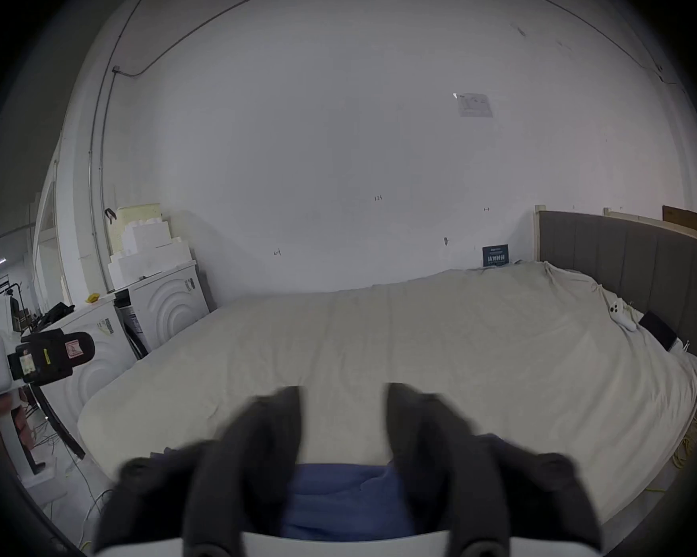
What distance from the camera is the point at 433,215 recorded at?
116.1cm

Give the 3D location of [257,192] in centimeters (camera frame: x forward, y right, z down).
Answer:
(125.8, -55.8, -53.3)

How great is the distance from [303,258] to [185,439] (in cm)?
110.8

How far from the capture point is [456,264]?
1.209 metres

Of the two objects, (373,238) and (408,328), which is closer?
(408,328)

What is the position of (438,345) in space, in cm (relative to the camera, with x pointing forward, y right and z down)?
(56.9, 24.7, 18.0)

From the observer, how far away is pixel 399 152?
43.16 inches

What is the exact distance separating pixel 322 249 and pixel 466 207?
2.832 ft

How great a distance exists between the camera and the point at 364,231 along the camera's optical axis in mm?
1236

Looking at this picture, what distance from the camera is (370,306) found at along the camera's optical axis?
92.6cm

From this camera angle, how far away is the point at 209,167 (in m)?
1.247

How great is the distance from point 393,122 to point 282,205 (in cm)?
79.8

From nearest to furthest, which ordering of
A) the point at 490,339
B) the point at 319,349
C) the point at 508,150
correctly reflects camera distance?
the point at 490,339 < the point at 319,349 < the point at 508,150

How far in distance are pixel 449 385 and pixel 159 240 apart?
1607 mm

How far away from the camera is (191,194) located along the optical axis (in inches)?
51.60

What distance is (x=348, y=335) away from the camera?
0.719 meters

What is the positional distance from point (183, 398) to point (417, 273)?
48.15 inches

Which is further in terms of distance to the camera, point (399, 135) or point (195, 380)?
point (399, 135)

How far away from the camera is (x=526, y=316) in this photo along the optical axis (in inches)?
22.37

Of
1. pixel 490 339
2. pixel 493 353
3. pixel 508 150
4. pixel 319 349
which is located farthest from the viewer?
pixel 508 150

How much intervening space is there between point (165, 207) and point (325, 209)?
1.344m

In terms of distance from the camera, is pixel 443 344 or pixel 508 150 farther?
pixel 508 150

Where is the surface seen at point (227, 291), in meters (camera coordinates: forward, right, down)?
(1.467, -0.866, 0.088)
